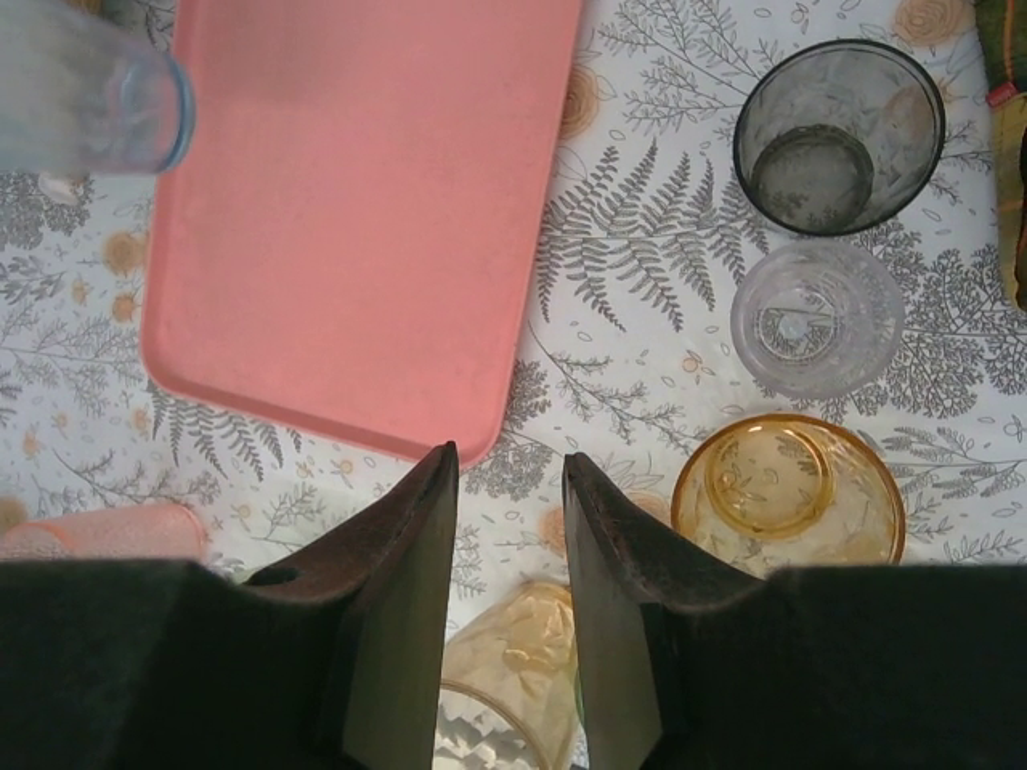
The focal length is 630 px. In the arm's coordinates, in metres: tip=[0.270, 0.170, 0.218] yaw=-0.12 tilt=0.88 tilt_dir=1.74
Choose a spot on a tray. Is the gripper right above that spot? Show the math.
Tray: pixel (352, 210)
Where the gripper would land: (637, 406)
Error right in the image ≈ -0.172 m
Error up in the image ≈ 0.116 m
Image right, in the arm's axes = (cos(yaw), sin(yaw)) = (cos(-0.12), sin(-0.12)) = (0.993, -0.120)
Image up, in the arm's axes = (-sin(yaw), cos(yaw)) = (0.120, 0.993)
Move = error right · image right + error up · image up = -0.172 · (0.993, -0.120) + 0.116 · (0.120, 0.993) = (-0.157, 0.136) m
New position = tip + move = (0.270, 0.170) + (-0.157, 0.136) = (0.113, 0.306) m
Distance to move = √((-0.157)² + 0.136²) = 0.208 m
Lined up (within 0.02 m)? 0.208 ≥ 0.02, so no
